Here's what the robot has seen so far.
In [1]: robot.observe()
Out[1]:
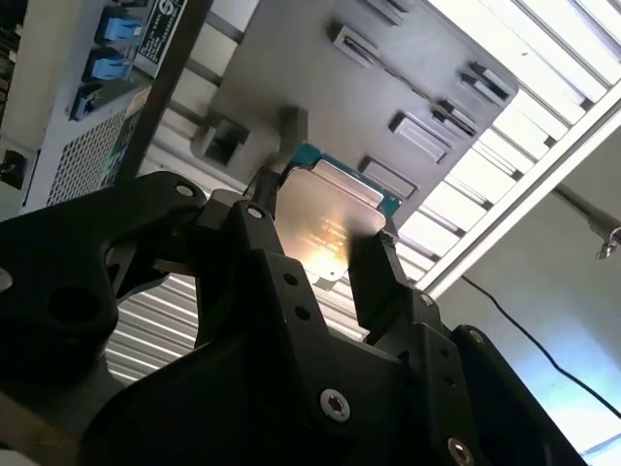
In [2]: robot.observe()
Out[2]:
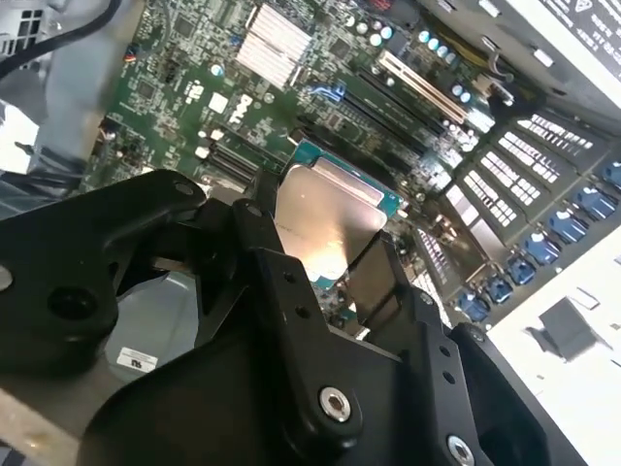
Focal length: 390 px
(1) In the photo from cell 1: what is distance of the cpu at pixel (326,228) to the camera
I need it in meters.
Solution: 0.14 metres from the camera.
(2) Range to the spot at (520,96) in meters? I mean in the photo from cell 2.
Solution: The spot at (520,96) sits about 0.27 metres away.
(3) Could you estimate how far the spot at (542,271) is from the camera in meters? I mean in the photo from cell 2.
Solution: 0.25 metres.
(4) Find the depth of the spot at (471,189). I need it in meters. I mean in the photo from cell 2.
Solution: It's 0.32 metres away.
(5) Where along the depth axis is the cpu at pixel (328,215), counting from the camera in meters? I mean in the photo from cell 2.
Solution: 0.14 metres or so.
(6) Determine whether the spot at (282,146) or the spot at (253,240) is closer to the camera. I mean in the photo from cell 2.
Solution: Looks like the spot at (253,240).
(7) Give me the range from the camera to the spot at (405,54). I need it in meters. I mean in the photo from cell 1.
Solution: The camera is 0.31 metres from the spot at (405,54).
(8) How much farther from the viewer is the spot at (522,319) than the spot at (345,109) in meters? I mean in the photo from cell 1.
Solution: About 1.28 metres.
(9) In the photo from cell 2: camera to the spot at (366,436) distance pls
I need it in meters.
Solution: Around 0.07 metres.
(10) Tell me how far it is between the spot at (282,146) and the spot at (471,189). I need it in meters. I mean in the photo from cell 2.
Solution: Straight line: 0.17 metres.
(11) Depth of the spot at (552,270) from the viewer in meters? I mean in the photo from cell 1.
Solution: Roughly 1.47 metres from the viewpoint.
